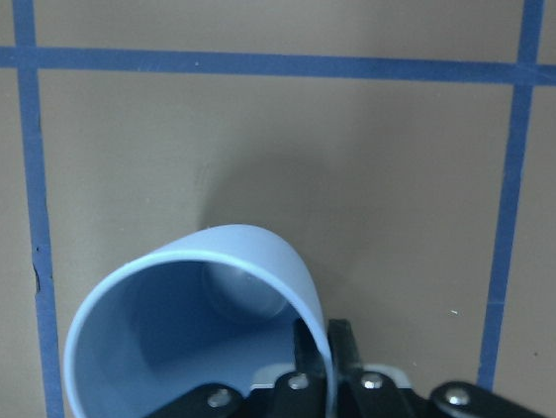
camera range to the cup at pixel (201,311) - 225mm
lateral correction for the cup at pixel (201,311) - left
